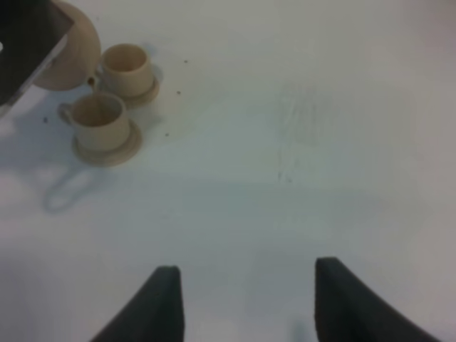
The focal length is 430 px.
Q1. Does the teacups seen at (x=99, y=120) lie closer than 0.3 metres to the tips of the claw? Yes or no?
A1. no

